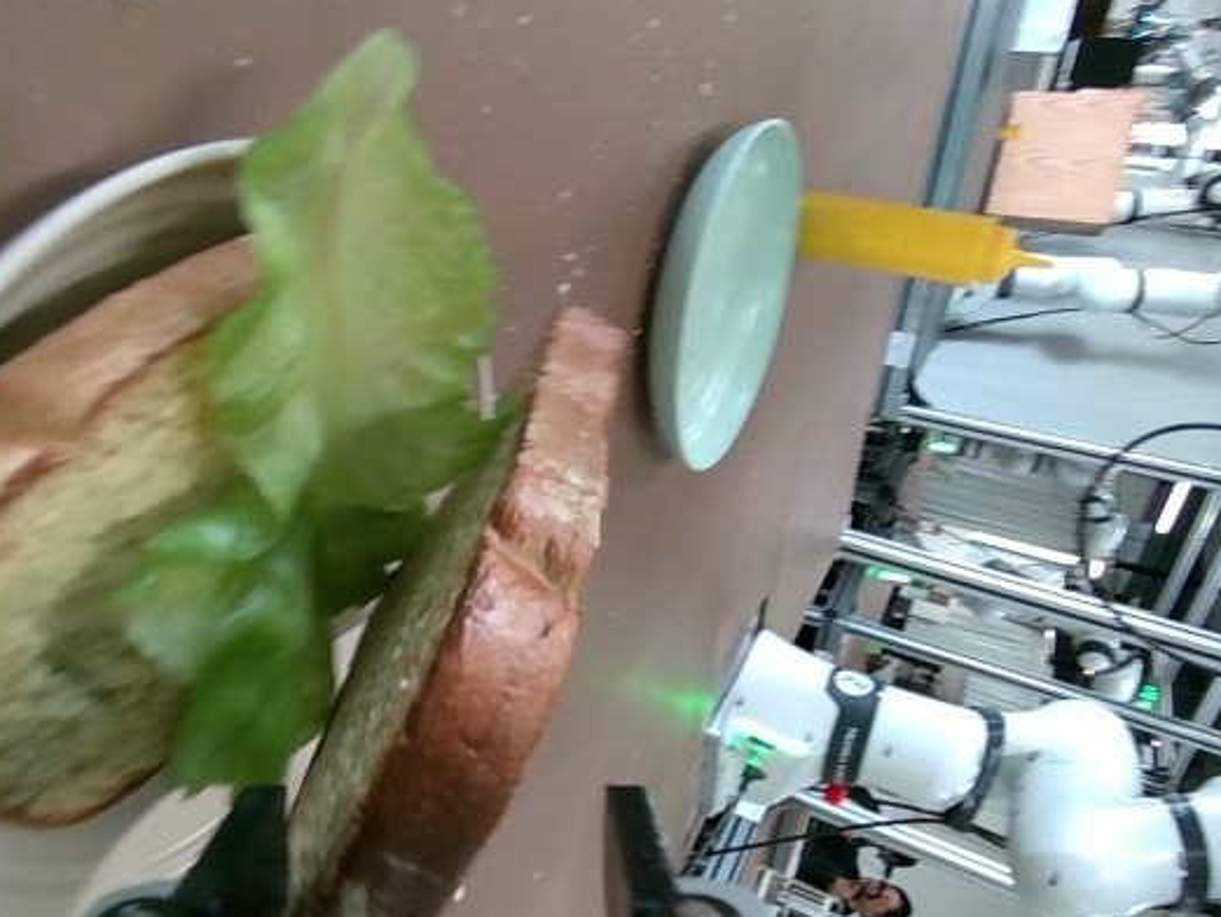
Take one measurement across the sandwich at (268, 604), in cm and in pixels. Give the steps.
Actual size ~ 15.7 cm
Opposite edges: (14, 822), (603, 319)
Size in the image = sqrt((603 - 14)**2 + (822 - 319)**2) = 775 px
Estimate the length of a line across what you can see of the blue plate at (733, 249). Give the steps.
Actual size ~ 19.0 cm
Opposite edges: (687, 465), (755, 125)
Size in the image = sqrt((755 - 687)**2 + (465 - 125)**2) = 347 px
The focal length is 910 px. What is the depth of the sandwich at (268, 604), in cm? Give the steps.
Distance = focal length * actual size / size in the image = 910 * 15.7 / 775 = 18.4 cm
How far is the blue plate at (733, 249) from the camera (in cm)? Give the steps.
Distance = focal length * actual size / size in the image = 910 * 19.0 / 347 = 49.8 cm
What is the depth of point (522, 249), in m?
0.340
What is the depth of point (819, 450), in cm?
114.7
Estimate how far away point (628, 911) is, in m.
0.127
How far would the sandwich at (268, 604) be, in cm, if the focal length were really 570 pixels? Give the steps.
Distance = focal length * actual size / size in the image = 570 * 15.7 / 775 = 11.5 cm
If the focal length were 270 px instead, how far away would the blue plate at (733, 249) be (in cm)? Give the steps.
Distance = focal length * actual size / size in the image = 270 * 19.0 / 347 = 14.8 cm
